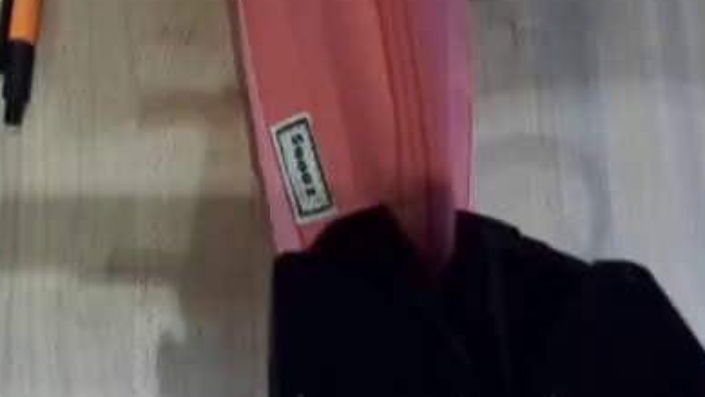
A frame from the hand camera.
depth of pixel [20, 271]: 23.7 cm
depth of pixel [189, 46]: 26.6 cm
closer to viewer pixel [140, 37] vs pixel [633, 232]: pixel [140, 37]
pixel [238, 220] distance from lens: 26.2 cm
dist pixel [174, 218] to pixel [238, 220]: 2.5 cm
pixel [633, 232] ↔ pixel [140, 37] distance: 22.8 cm
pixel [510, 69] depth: 30.4 cm
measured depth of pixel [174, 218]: 25.5 cm
